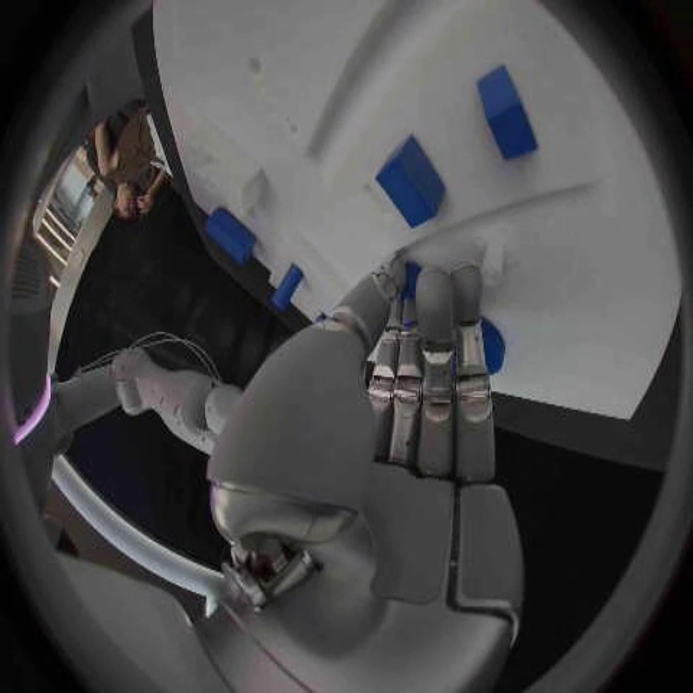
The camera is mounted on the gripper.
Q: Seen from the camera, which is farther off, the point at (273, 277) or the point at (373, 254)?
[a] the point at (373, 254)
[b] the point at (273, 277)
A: b
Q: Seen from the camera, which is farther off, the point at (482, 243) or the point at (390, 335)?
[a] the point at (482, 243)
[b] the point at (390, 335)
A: b
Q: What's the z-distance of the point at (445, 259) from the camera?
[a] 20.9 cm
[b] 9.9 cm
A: b
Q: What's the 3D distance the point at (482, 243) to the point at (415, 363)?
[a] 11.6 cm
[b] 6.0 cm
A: b
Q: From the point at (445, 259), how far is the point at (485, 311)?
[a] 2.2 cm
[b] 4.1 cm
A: b
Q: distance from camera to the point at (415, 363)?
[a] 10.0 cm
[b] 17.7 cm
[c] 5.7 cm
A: a
